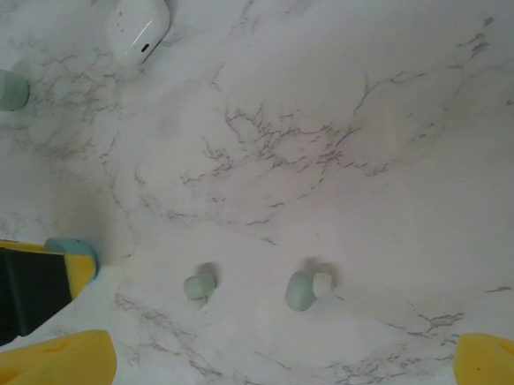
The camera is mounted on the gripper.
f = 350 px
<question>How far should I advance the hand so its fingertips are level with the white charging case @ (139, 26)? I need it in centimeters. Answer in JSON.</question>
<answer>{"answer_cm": 21.0}</answer>
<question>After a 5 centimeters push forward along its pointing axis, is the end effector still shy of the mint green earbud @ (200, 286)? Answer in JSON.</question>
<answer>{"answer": true}</answer>
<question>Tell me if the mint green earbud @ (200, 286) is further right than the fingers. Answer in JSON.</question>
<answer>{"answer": false}</answer>
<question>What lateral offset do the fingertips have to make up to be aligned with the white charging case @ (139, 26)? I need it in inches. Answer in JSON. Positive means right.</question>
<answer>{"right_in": -4.1}</answer>
